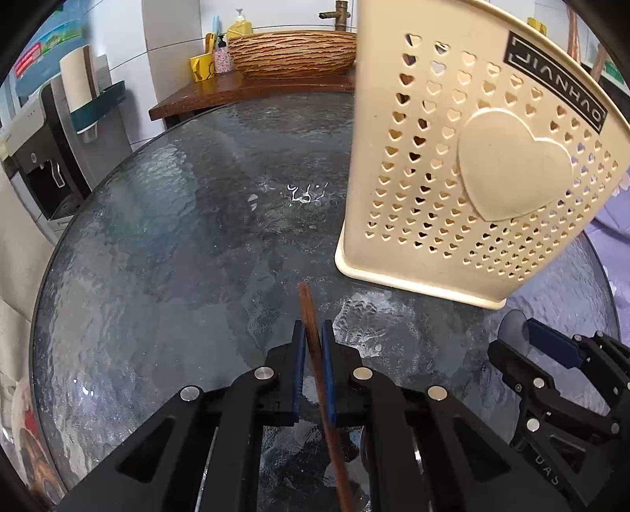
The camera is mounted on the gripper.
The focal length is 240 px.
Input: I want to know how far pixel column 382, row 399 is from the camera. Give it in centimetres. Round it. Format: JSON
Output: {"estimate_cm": 6}
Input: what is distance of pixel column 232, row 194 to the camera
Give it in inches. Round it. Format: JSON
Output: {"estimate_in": 8}
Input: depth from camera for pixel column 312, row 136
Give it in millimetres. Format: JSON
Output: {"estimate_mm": 273}
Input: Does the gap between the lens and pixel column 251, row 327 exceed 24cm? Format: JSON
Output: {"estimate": false}
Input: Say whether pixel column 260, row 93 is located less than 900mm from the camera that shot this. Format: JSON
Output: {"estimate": true}
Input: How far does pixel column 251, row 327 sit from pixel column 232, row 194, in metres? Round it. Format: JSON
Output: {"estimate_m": 0.13}
